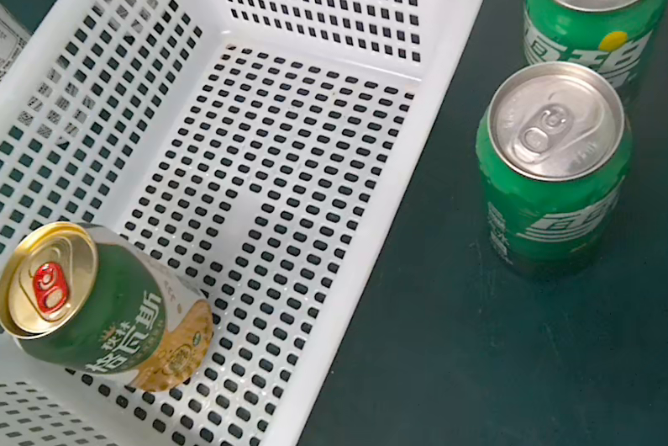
### Toward which side of the frame must the green can seen at (555, 136) be moved to get to the basket seen at (213, 105)? Select left or right.
[1] left [2] right
1

### in the photo, does the gold-topped can seen at (96, 312) have to go down or up to get to the green can seen at (555, 136)?
[1] up [2] down
1

### Which horizontal direction does the gold-topped can seen at (96, 312) take toward the basket seen at (213, 105) in this image, right or left?
[1] left [2] right
2

### So to get the basket seen at (213, 105) to the gold-topped can seen at (96, 312), are we moving it closer to the camera or farther from the camera?
[1] farther [2] closer
2

### i need to know: does the green can seen at (555, 136) go farther from the camera or closer to the camera when it's moved to the basket seen at (213, 105)?
[1] closer [2] farther
2

